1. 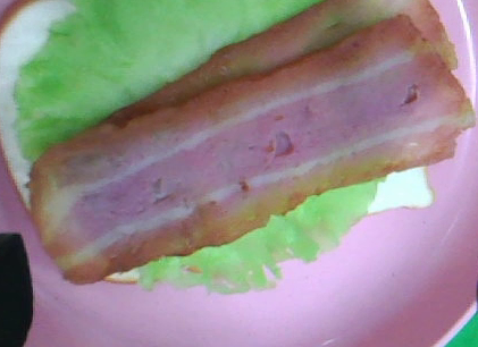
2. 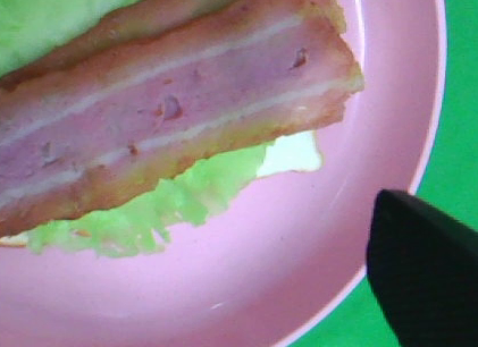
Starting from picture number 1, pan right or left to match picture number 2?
right
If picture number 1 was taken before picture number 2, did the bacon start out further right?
yes
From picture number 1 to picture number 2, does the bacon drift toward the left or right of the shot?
left
